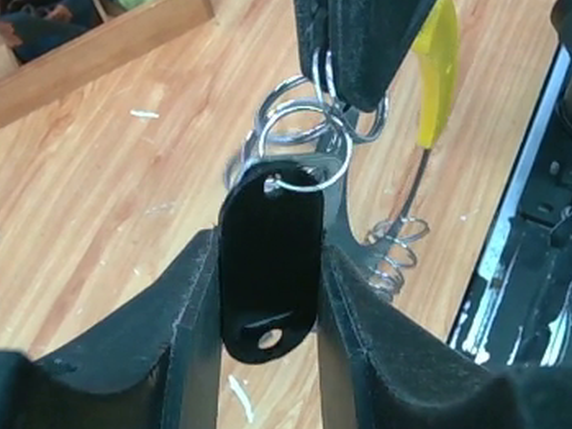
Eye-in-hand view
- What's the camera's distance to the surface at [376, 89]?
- around 12.4 cm
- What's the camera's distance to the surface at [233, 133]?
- around 52.4 cm
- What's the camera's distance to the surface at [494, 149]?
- around 48.9 cm
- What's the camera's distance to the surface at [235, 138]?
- around 52.2 cm
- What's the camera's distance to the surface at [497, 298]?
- around 44.8 cm
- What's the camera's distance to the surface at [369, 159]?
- around 49.9 cm
